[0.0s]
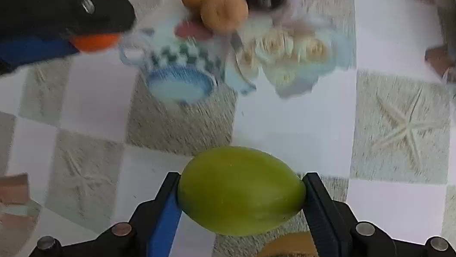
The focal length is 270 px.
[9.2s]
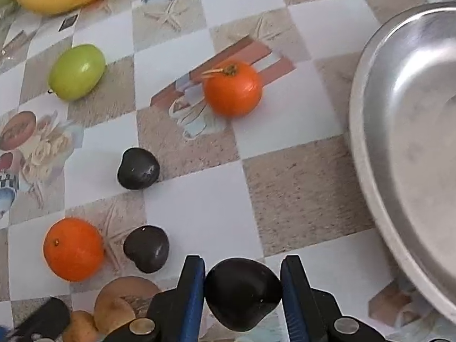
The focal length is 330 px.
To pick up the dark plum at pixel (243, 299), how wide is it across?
0.03 meters
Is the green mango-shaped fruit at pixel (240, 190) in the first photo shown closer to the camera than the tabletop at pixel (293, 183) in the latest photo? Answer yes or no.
yes
